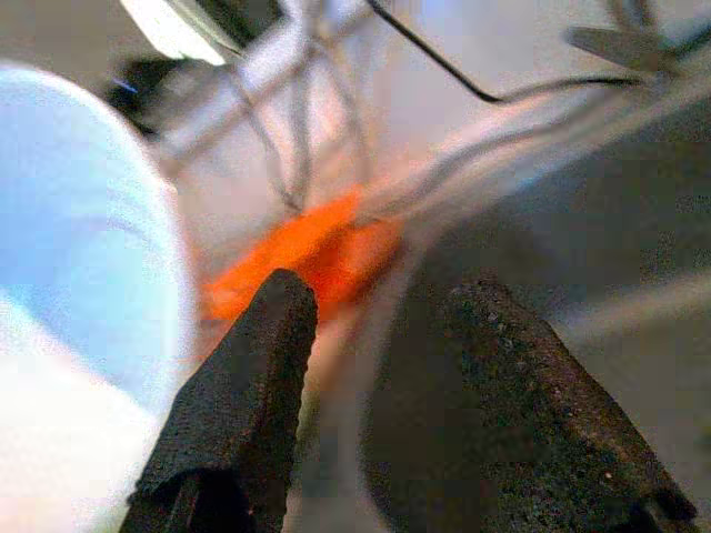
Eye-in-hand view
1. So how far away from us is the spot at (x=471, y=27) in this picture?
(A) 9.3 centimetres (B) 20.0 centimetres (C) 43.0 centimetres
C
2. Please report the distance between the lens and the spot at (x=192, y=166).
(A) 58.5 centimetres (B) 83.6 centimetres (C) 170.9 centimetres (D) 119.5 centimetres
A
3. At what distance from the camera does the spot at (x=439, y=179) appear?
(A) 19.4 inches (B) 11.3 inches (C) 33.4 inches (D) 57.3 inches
A
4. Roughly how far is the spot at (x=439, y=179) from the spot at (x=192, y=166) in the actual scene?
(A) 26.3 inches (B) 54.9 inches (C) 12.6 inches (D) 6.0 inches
C
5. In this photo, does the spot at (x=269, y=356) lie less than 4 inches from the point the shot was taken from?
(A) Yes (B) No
A
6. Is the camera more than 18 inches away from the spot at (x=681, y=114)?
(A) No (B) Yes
A
